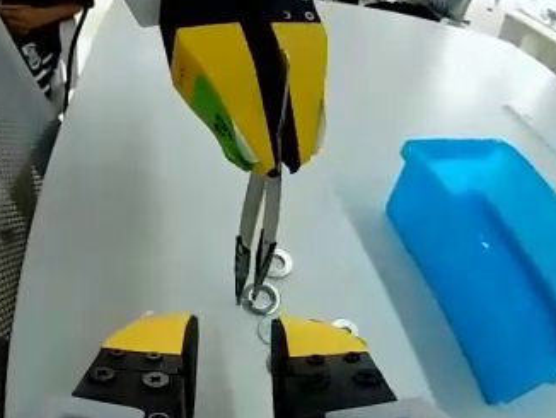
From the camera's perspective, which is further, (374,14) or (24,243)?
(374,14)

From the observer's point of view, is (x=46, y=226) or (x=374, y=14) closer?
(x=46, y=226)

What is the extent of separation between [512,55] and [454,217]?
0.94 metres

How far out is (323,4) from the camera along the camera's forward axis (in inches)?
26.83

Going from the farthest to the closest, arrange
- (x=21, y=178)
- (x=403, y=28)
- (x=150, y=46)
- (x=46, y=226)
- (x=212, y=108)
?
(x=403, y=28), (x=150, y=46), (x=21, y=178), (x=46, y=226), (x=212, y=108)

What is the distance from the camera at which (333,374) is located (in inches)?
3.21

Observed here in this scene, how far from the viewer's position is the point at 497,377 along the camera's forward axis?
14.6 centimetres

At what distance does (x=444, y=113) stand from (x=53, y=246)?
405 millimetres

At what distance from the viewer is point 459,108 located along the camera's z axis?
0.41 metres

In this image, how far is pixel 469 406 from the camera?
0.15m

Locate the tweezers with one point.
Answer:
[260, 224]

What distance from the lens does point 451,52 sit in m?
0.61

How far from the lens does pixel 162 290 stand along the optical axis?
6.73 inches

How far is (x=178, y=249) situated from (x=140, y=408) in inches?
5.10

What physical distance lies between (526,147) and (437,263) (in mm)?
301

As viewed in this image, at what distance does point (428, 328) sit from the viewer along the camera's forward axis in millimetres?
183

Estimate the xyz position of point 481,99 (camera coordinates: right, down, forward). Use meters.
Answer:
(0.303, -0.146, 0.451)

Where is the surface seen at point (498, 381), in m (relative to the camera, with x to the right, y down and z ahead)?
(0.114, 0.092, 0.145)
